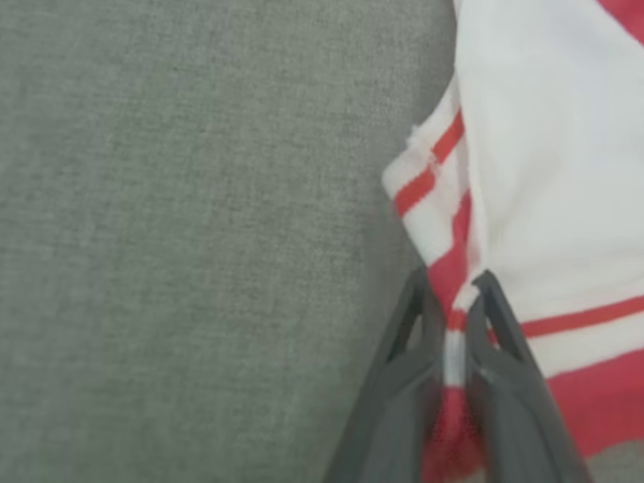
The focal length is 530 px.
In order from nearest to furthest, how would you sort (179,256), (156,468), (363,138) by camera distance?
(156,468)
(179,256)
(363,138)

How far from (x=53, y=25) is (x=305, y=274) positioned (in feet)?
0.333

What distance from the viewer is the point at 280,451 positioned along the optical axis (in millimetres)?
105

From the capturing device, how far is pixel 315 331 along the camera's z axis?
0.117m

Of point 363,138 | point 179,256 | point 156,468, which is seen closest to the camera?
point 156,468

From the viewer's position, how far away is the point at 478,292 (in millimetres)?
99

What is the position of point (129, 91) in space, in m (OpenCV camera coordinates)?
(-0.048, -0.038, 0.147)

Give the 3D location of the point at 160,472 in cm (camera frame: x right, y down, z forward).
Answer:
(-3.0, 4.3, 10.3)

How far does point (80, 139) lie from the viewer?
138 millimetres

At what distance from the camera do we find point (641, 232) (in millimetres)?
133

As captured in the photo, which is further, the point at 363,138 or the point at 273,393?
the point at 363,138

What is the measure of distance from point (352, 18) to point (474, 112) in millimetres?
55

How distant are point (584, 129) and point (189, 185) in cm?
11.3

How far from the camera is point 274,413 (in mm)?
108

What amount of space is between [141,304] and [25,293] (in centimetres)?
2.2

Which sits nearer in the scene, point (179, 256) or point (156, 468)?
point (156, 468)

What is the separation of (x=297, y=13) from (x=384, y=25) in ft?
0.091

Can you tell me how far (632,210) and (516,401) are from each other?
0.093 m

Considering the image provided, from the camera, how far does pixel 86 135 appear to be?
0.139m

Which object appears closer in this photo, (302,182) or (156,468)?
(156,468)

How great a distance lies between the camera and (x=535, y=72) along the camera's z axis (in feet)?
0.512

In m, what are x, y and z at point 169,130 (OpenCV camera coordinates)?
(-0.037, -0.028, 0.141)

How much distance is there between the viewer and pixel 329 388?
0.111 m
